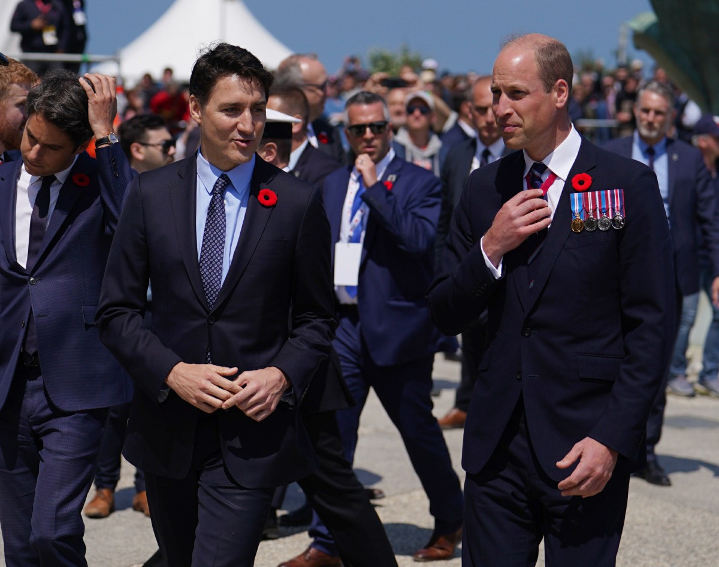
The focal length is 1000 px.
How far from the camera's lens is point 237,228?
10.7 ft

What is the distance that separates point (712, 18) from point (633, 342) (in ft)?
35.8

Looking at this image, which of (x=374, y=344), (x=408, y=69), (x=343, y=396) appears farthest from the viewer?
(x=408, y=69)

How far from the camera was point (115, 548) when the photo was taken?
519cm

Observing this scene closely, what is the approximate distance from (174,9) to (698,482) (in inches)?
827

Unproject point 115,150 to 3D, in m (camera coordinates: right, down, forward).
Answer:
(-0.90, -0.49, 3.69)

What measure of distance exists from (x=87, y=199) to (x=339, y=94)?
19.5 meters

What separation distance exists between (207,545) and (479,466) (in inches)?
34.7

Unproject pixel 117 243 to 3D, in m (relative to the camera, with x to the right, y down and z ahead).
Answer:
(-0.80, -0.13, 3.27)

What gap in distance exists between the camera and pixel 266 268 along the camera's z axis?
3.19 meters

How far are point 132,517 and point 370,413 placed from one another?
123 inches

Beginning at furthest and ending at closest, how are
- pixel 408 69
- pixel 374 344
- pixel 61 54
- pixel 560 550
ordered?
pixel 408 69 → pixel 61 54 → pixel 374 344 → pixel 560 550

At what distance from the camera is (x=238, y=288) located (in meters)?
3.16

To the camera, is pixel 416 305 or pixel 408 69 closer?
pixel 416 305

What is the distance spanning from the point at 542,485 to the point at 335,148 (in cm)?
486

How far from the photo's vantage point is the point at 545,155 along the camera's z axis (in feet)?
10.2

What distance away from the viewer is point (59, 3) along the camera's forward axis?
1178 centimetres

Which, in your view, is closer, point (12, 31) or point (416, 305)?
point (416, 305)

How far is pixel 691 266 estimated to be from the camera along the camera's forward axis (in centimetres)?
688

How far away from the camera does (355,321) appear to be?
523 centimetres

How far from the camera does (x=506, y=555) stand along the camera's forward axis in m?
3.05

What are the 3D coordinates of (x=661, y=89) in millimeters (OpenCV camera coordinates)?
(2040, -1314, 6734)

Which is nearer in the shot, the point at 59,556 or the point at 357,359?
the point at 59,556
